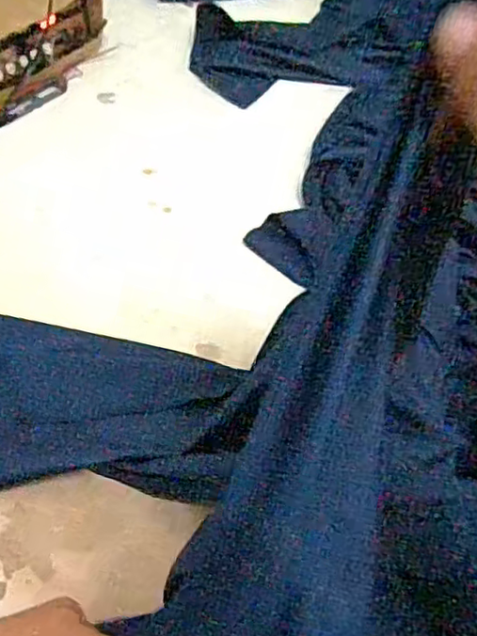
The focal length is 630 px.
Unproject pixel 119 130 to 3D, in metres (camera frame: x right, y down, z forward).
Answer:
(-0.131, -0.197, 0.701)

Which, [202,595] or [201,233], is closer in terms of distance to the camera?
[202,595]

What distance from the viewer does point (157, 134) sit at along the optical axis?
0.706 metres

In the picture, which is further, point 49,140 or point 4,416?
point 49,140

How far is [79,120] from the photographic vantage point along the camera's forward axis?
69.9 centimetres

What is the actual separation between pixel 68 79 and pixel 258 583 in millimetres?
585

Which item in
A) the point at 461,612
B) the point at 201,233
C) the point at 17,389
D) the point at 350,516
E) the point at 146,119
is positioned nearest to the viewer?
the point at 461,612

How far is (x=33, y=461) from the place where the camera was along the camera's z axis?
438mm

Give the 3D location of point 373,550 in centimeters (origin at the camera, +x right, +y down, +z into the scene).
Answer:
(8.3, 14.6, 39.3)

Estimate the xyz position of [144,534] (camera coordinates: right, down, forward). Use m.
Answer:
(-0.065, 0.151, 0.416)

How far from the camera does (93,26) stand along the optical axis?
74.7 centimetres

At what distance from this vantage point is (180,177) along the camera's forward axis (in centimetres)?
66.2

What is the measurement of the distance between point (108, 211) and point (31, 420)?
0.826ft

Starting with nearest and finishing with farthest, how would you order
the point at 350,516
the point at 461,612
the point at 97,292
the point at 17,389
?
the point at 461,612 → the point at 350,516 → the point at 17,389 → the point at 97,292

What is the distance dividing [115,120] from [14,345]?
1.138 feet

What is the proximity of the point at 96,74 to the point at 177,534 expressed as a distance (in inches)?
21.61

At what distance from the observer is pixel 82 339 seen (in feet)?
1.508

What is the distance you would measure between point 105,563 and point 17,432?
0.117 m

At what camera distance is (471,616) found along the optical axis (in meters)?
0.361

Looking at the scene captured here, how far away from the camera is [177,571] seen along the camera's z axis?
40.6 centimetres

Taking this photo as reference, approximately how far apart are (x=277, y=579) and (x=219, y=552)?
41 millimetres

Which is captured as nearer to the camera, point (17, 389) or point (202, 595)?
point (202, 595)

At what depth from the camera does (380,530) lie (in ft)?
1.290
